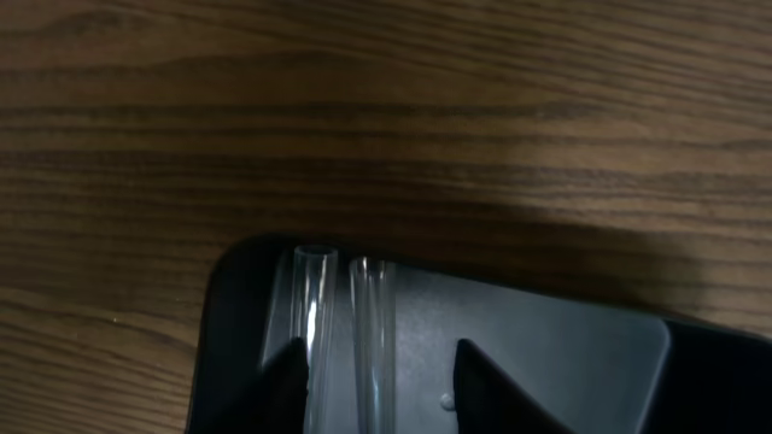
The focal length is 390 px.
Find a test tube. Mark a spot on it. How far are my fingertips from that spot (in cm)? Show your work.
Where the fingertips would meet: at (379, 362), depth ≈ 9.7 cm
Test tube: at (370, 270), depth ≈ 15.9 cm
Ahead = object depth - fingertip depth = 15.9 - 9.7 = 6.2 cm
Right of the fingertips ≈ -0.3 cm
Down from the fingertips ≈ -1.5 cm
Straight-line distance = √(ahead² + right² + down²) = √(6.2² + (-0.3)² + (-1.5)²) = 6.4 cm
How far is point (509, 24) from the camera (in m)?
0.149
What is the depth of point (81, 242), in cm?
16.5
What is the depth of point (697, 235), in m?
0.157
